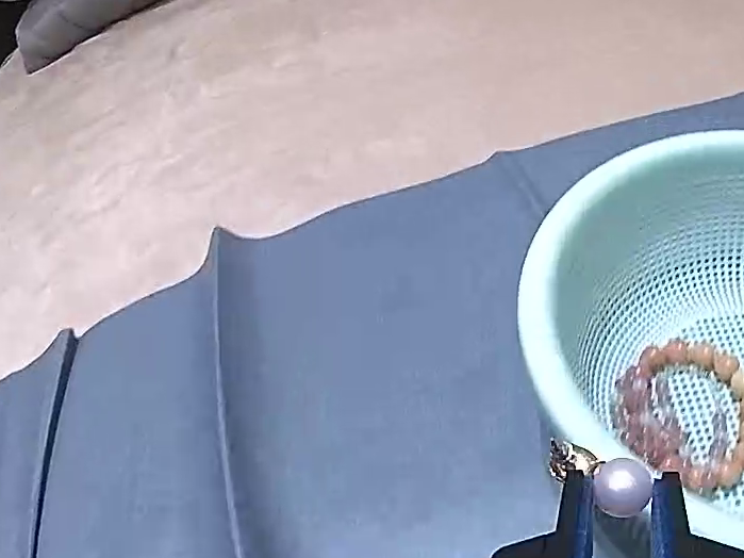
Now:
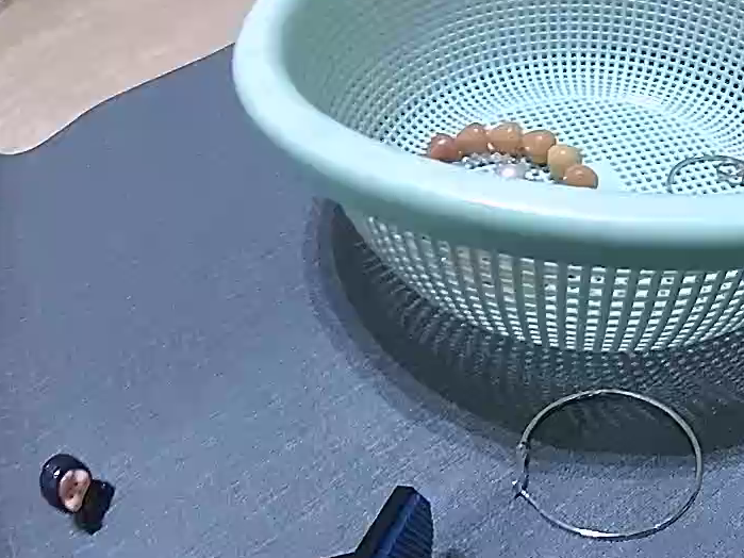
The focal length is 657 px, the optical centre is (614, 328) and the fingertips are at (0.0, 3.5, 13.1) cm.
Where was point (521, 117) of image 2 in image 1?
[713, 325]
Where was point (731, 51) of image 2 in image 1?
out of view
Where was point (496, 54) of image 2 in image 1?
[696, 264]
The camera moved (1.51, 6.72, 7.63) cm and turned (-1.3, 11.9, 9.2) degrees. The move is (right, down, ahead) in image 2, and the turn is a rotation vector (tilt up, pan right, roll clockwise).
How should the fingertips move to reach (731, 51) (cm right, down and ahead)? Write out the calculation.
In image 1: out of view, so can't triangulate
Depth by eye ≈ 23.4 cm
Right of the camera ≈ 4.5 cm
Down from the camera ≈ -10.7 cm
Offset = (right, down, depth) − fingertips = (4.5, -10.7, 23.4) − (0.0, 3.5, 13.1) = (4.5, -14.2, 10.3) cm
Between the fingers? no
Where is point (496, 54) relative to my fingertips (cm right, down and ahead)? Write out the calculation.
In image 1: (696, 264)
Lens distortion: too large to triangulate
Depth by eye ≈ 23.5 cm
Right of the camera ≈ -4.6 cm
Down from the camera ≈ -10.6 cm
Offset = (right, down, depth) − fingertips = (-4.6, -10.6, 23.5) − (0.0, 3.5, 13.1) = (-4.6, -14.1, 10.4) cm
Between the fingers? no
